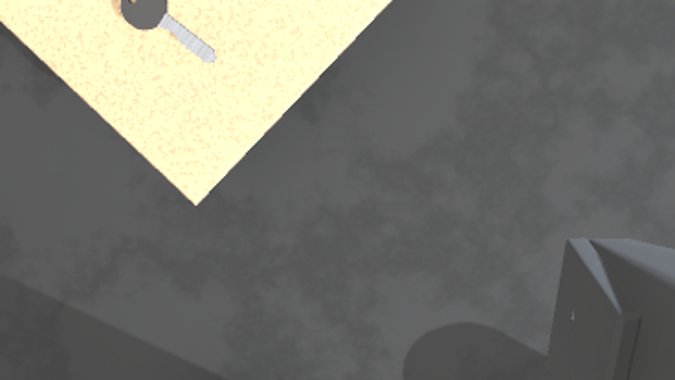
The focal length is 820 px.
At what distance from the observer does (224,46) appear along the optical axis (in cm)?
32.9

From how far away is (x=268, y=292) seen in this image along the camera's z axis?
16.68 inches

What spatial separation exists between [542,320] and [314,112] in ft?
0.497

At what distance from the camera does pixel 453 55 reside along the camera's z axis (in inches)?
15.34

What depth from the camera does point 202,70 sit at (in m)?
0.331

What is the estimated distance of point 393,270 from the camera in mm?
416

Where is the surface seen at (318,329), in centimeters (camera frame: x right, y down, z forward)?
(-1.0, 7.2, 42.7)

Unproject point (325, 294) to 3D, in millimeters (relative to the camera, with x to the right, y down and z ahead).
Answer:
(-6, 53, 422)

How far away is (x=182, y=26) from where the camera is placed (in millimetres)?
325

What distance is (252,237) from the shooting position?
0.417 meters

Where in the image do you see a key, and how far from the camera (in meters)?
[156, 15], 0.324 meters

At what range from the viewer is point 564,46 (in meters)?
0.386
